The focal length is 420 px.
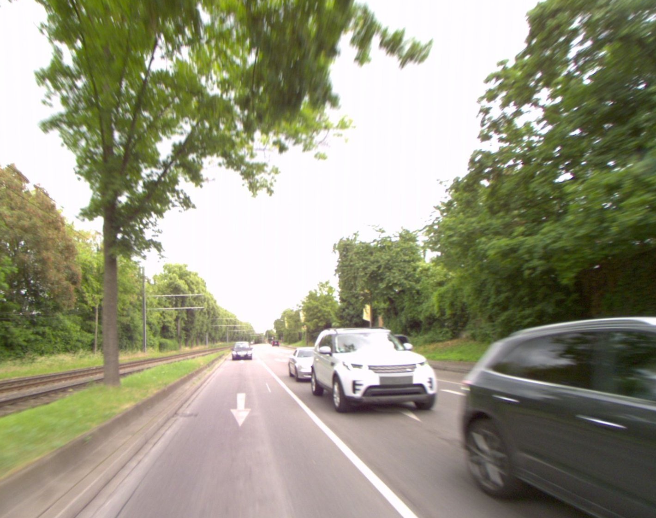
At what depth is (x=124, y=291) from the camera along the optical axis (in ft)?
131

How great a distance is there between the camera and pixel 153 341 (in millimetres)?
53332

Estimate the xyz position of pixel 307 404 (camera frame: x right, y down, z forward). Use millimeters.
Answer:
(-539, 3738, 10592)

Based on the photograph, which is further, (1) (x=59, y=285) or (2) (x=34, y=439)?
(1) (x=59, y=285)

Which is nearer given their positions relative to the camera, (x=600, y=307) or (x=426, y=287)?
(x=600, y=307)

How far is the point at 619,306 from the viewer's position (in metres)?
20.2

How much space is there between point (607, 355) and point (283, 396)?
32.3ft

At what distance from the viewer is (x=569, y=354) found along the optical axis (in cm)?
367

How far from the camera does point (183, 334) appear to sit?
6762 cm

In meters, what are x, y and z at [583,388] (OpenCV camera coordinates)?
(2.07, 1.11, 3.86)

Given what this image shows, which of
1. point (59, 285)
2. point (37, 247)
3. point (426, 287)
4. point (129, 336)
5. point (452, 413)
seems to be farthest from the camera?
point (129, 336)

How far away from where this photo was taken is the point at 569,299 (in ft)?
72.7

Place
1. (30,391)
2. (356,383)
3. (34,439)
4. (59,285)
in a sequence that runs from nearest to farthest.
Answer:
(34,439) < (356,383) < (30,391) < (59,285)

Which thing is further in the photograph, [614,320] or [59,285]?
[59,285]

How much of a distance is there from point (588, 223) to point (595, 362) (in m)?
12.6

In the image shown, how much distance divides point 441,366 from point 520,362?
838 inches

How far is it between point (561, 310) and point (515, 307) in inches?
82.5

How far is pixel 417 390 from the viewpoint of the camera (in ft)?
27.2

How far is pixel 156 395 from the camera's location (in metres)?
9.36

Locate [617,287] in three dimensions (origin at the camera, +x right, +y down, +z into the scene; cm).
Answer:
(1159, 148, 2040)

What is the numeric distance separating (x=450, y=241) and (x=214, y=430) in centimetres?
1435

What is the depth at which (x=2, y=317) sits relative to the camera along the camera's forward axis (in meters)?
21.8

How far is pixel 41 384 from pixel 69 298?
13464 millimetres
